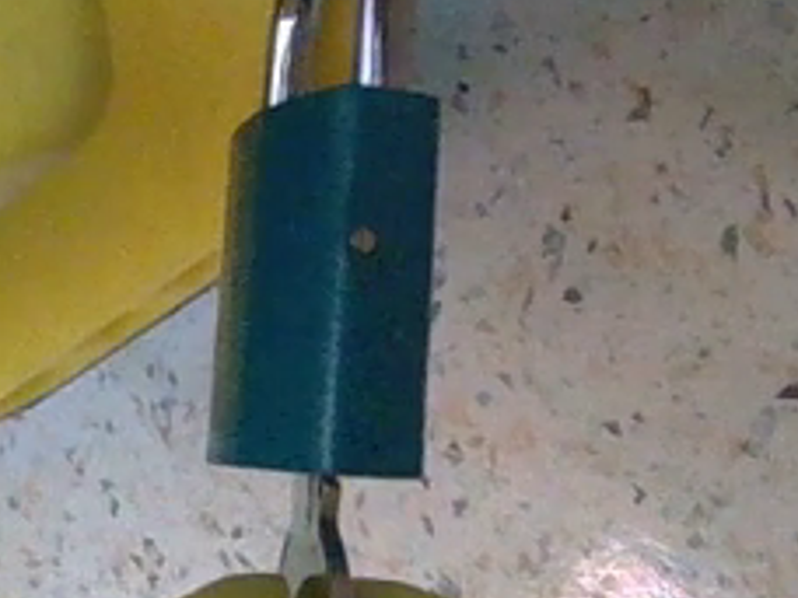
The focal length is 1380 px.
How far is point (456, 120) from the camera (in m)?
0.160
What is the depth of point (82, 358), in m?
0.129
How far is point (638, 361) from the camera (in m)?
0.140
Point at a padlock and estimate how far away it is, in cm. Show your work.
Pixel: (330, 218)
Opposite edges: (231, 178), (430, 192)
Apparent size = √((430 - 231)² + (192 - 178)²) = 199 px
Physical size ≈ 1.3 cm
Distance from the camera = focal length × physical size / apparent size = 1380 × 1.3 / 199 = 9.0 cm
